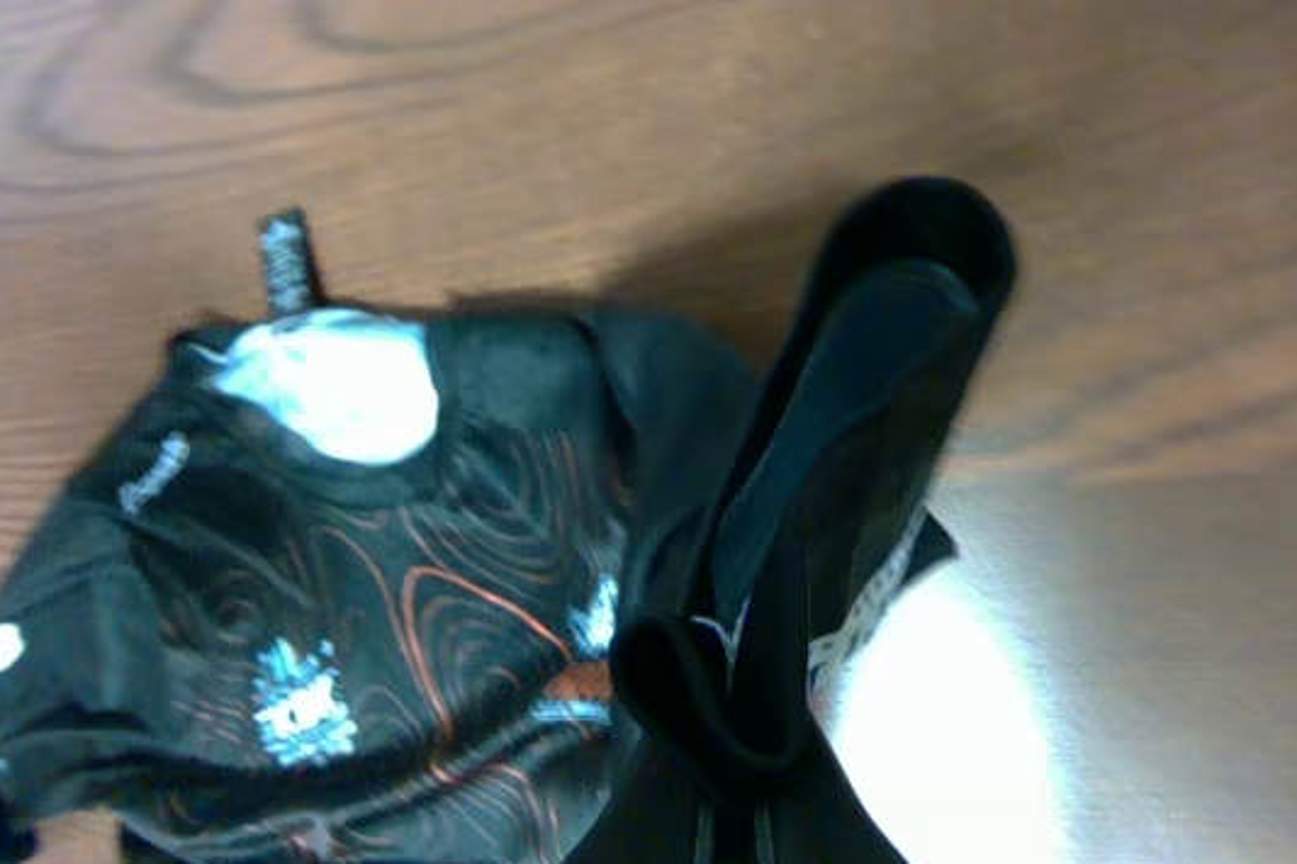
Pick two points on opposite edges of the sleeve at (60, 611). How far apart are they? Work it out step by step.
Real size ≈ 17.9 cm
Edges: (60, 500), (60, 811)
Size in pixels = 811 - 500 = 311 px
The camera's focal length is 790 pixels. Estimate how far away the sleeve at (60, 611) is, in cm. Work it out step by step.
Distance = focal length · real size / size in pixels = 790 · 17.9 / 311 = 45.5 cm
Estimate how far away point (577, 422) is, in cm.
32.6
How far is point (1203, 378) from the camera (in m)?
0.259
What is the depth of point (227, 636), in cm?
42.3
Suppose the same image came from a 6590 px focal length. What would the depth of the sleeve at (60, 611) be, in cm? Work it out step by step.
Distance = focal length · real size / size in pixels = 6590 · 17.9 / 311 = 379.3 cm
